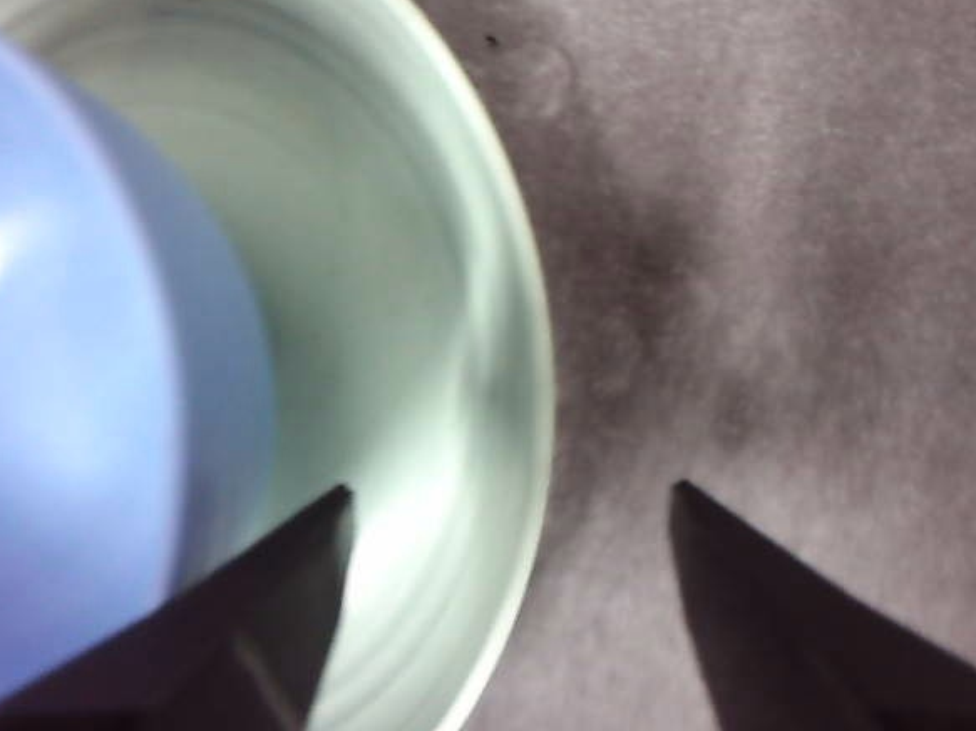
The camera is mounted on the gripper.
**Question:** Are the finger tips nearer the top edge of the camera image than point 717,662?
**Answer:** yes

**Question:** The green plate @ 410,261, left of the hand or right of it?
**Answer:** left

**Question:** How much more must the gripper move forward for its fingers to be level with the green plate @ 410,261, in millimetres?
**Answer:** 42

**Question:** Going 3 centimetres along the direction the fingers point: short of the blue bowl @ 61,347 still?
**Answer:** yes

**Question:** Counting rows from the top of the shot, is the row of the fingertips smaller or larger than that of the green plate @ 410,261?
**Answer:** larger

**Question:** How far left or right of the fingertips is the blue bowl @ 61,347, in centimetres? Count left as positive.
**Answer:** +10.1

